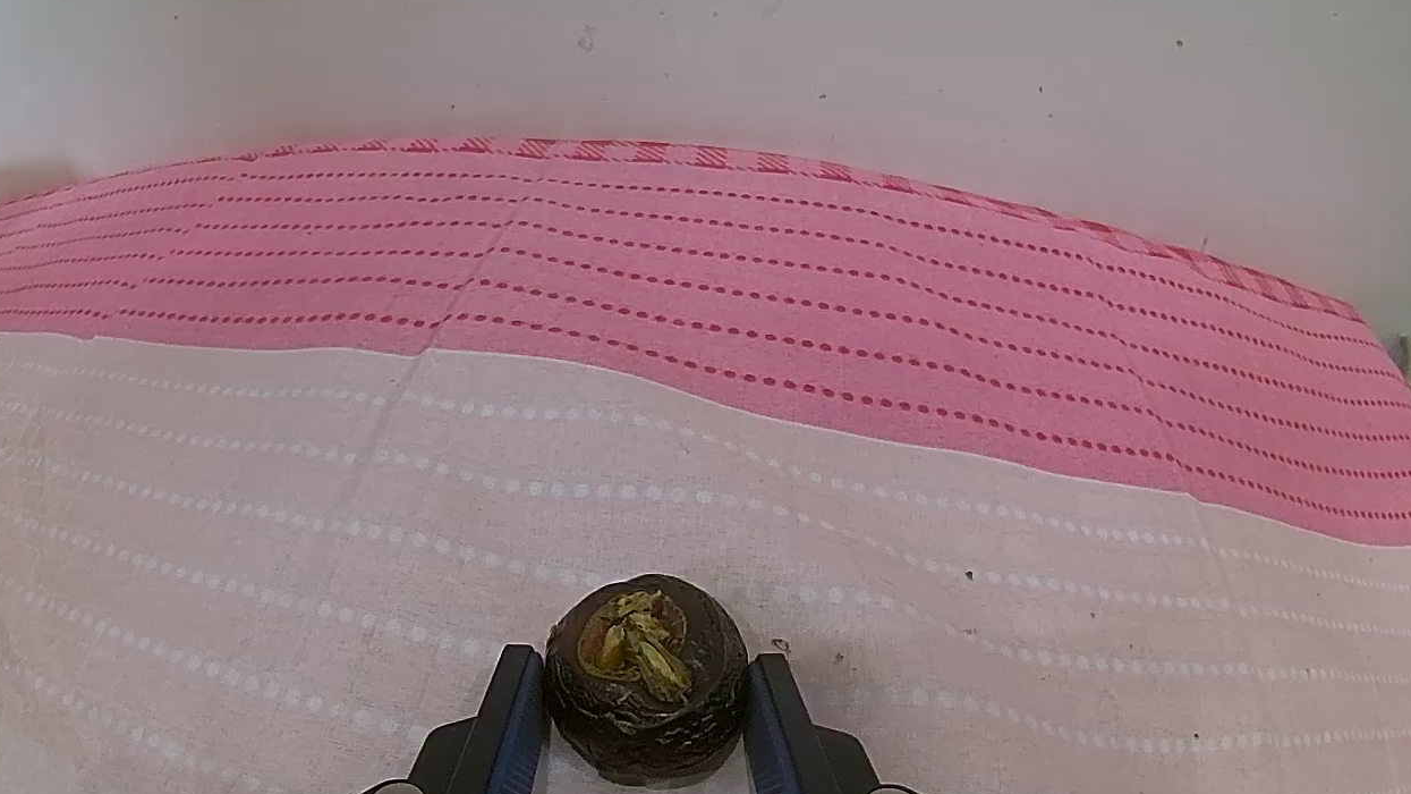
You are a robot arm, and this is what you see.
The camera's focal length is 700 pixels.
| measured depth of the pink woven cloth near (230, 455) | 16 cm |
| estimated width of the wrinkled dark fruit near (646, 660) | 3 cm |
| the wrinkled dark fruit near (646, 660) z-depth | 11 cm |
